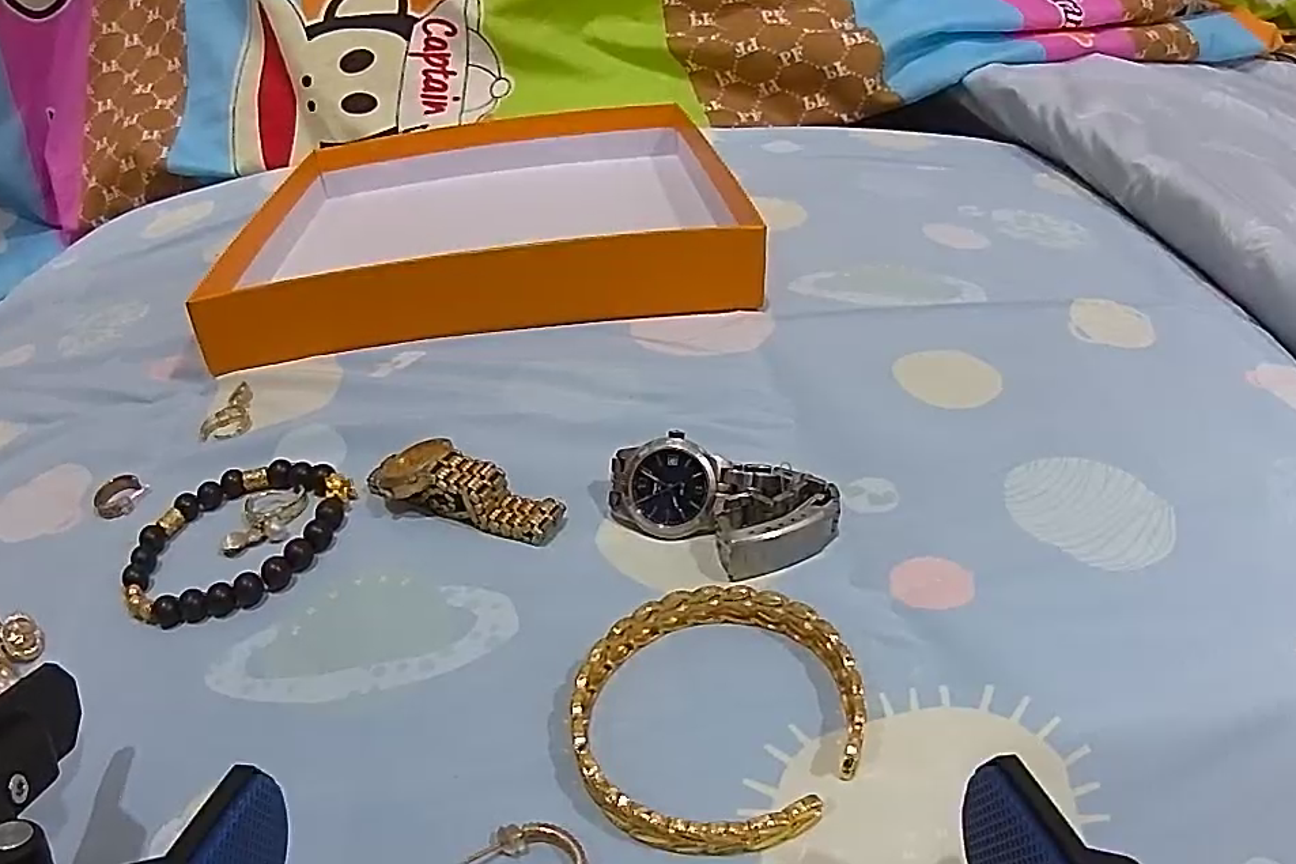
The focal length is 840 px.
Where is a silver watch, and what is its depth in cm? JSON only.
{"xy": [671, 489], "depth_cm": 20.4}
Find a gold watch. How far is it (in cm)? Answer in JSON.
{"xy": [429, 476], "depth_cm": 21.1}
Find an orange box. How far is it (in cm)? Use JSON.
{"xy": [512, 225], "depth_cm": 37.1}
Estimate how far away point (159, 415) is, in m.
0.274
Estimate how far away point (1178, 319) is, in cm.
27.7
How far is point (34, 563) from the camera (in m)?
0.218
